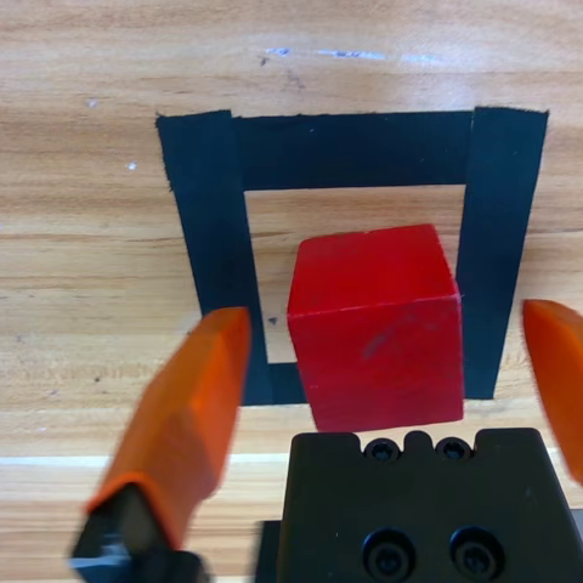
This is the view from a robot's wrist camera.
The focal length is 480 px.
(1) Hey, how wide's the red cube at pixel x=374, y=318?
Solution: 3.8cm or so.
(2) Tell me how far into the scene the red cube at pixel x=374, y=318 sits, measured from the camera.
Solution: Roughly 10.6cm.
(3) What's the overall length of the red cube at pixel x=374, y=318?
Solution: I'd guess 5.4cm.
